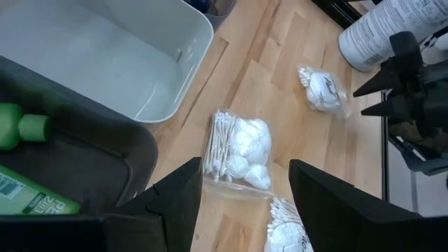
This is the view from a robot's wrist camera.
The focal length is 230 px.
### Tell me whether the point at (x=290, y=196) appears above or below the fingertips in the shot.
Below.

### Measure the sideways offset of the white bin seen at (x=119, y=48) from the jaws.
Left 14 centimeters.

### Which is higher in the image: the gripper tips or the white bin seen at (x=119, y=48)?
The white bin seen at (x=119, y=48).

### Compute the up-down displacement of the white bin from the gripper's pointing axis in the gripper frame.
Up 5 centimeters.

